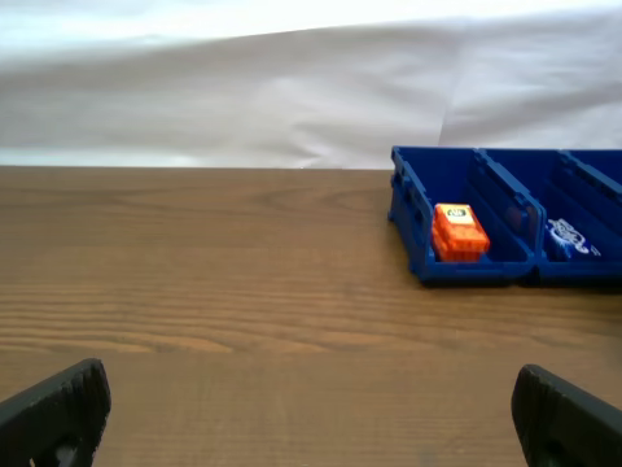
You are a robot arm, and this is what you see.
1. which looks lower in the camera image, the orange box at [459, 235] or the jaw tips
the jaw tips
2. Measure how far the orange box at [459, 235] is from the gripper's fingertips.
12.9 inches
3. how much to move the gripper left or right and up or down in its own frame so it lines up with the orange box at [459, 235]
5.0 inches right / 3.9 inches down
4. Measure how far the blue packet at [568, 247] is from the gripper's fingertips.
15.1 inches
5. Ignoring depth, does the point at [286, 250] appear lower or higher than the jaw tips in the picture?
higher
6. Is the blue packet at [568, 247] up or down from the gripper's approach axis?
down
